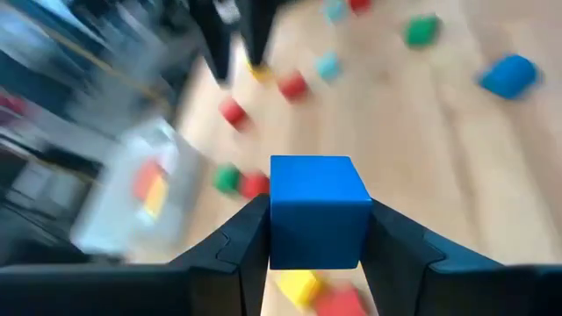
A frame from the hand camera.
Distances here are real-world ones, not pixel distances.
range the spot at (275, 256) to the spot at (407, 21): 41 centimetres
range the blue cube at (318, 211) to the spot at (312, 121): 32 centimetres
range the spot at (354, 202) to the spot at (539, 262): 20 centimetres
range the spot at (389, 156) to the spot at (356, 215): 23 centimetres
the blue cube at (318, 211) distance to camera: 9 centimetres
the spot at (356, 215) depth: 9 centimetres
